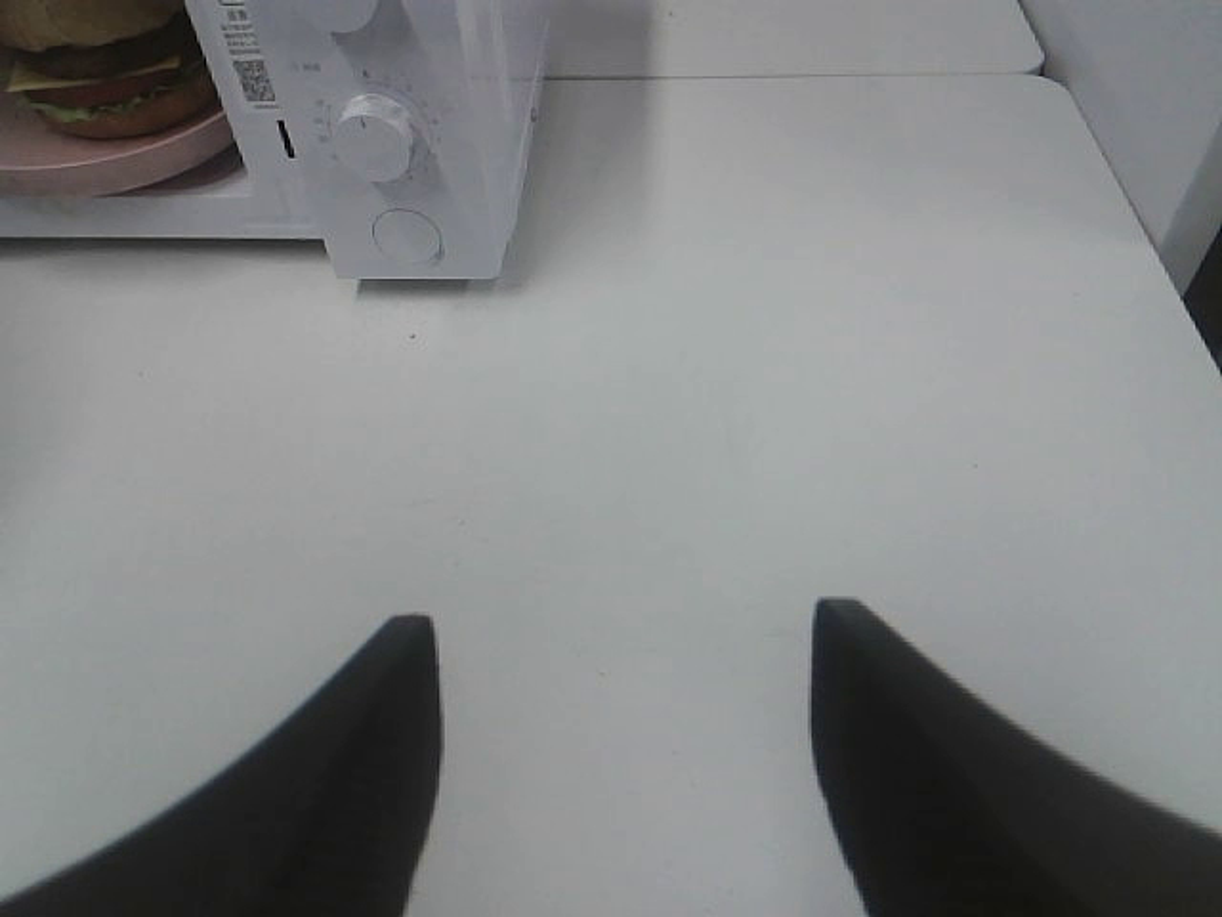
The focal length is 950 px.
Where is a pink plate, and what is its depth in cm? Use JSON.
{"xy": [44, 163], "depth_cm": 49.5}
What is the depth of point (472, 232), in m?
0.492
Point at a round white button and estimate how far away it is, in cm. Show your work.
Location: (405, 234)
Edges: (375, 237), (442, 237)
Size in pixels = 442 - 375 = 67 px
Physical size ≈ 3.4 cm
Distance from the camera = focal length · physical size / size in pixels = 950 · 3.4 / 67 = 48.2 cm
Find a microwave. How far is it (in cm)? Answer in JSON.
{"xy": [367, 128], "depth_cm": 43.0}
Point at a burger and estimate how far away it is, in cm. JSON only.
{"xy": [107, 67], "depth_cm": 48.5}
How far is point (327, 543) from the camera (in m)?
0.432
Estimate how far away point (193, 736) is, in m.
0.376
